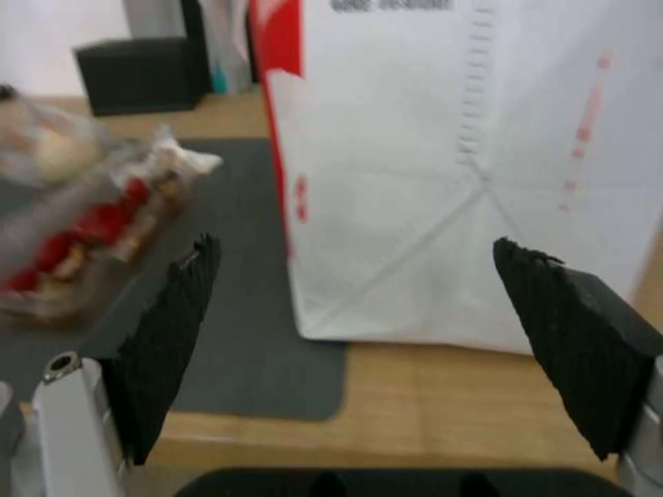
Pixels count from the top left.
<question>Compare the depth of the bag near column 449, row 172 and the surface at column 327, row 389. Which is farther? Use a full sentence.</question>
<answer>Of the bag near column 449, row 172 and the surface at column 327, row 389, the more remote from the camera is the surface at column 327, row 389.</answer>
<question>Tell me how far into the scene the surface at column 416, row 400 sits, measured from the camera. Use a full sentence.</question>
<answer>Seen from the camera, the surface at column 416, row 400 lies at a depth of 21.4 centimeters.</answer>
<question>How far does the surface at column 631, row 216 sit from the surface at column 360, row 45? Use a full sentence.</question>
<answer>Going straight from the surface at column 360, row 45 to the surface at column 631, row 216 covers 16.0 centimeters.</answer>
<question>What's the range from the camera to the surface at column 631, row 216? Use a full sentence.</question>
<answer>From where the picture was taken, the surface at column 631, row 216 is about 17.9 centimeters away.</answer>
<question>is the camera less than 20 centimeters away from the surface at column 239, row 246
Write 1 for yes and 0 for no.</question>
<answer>0</answer>
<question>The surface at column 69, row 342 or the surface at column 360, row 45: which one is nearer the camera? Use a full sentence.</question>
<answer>Between the surface at column 69, row 342 and the surface at column 360, row 45, the lens is nearest to the surface at column 360, row 45.</answer>
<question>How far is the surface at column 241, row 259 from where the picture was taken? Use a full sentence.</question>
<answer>In camera coordinates, the surface at column 241, row 259 has a depth of 31.3 centimeters.</answer>
